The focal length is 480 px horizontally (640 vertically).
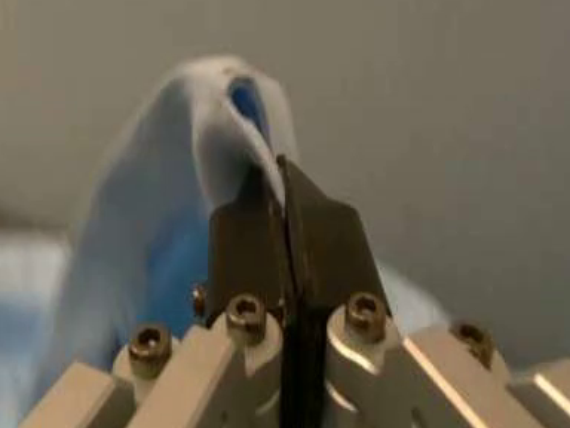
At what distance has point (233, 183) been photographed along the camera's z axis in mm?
143

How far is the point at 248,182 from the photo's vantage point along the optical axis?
0.141 meters

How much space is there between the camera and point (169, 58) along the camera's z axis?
0.505 m

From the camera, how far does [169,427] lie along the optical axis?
67 mm

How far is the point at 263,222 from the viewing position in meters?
0.124

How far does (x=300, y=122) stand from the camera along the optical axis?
496 mm

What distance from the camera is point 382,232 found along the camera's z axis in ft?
1.662

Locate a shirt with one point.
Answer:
[152,211]

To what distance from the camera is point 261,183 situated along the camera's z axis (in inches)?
5.52
